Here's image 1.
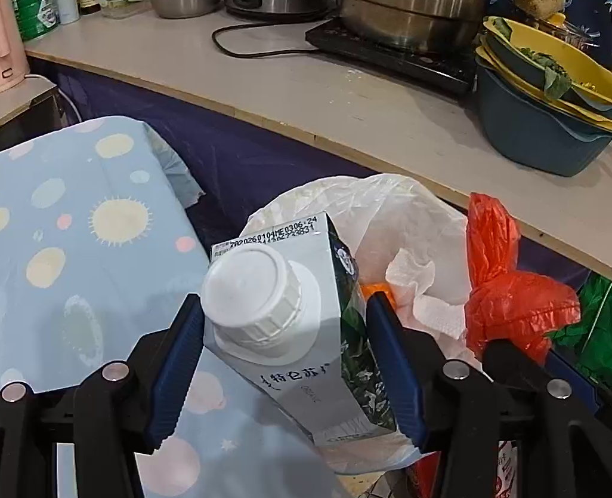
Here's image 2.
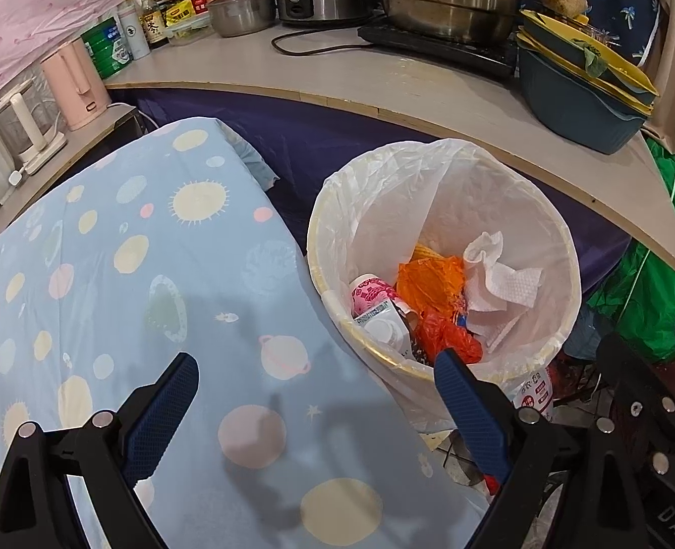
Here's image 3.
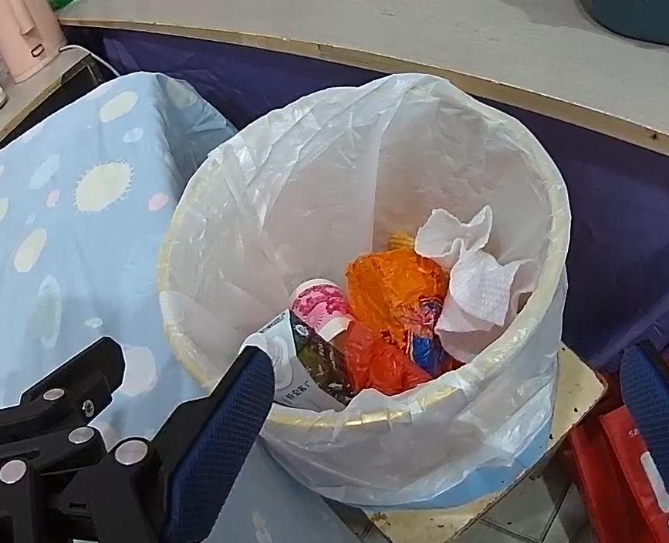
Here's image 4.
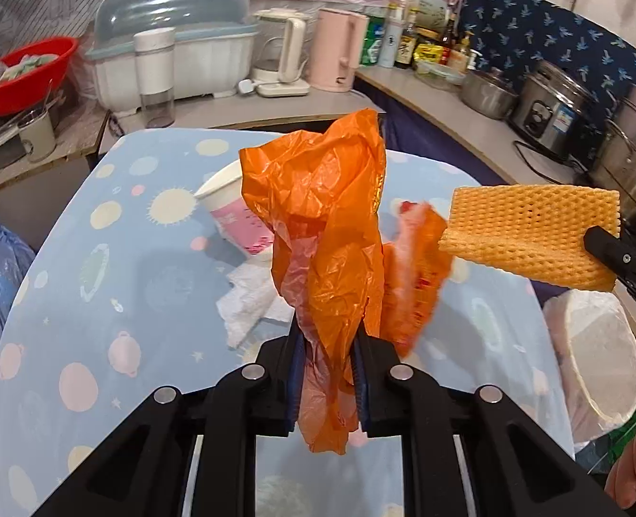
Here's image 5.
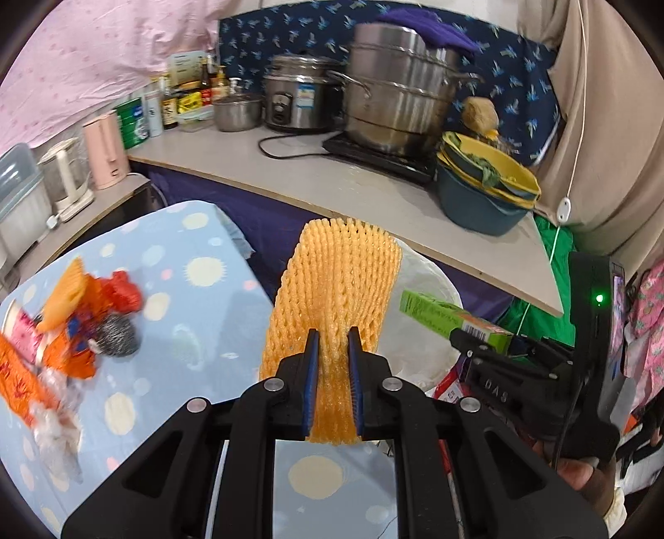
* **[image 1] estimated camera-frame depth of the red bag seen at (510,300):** 138 mm.
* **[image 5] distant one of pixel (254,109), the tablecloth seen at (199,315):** Pixel (254,109).
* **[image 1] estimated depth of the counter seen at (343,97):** 468 mm.
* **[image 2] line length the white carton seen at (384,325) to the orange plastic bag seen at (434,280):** 97 mm.
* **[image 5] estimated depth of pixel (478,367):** 135 mm.
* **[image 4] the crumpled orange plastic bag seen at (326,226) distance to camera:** 87 mm.
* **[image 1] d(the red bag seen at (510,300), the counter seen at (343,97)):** 402 mm.
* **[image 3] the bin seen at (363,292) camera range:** 375 mm.
